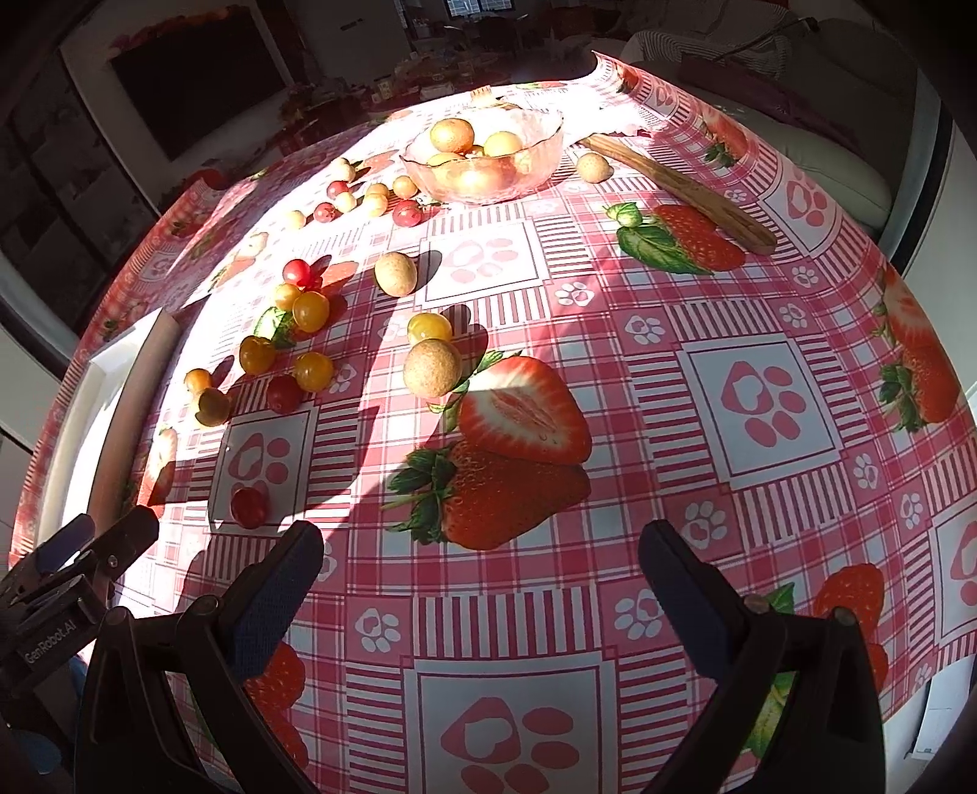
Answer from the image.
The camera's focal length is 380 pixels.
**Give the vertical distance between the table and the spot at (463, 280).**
It's 0 millimetres up.

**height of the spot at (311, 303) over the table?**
Its height is 19 millimetres.

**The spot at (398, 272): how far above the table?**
It's 19 millimetres up.

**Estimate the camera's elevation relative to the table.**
It's 139 millimetres up.

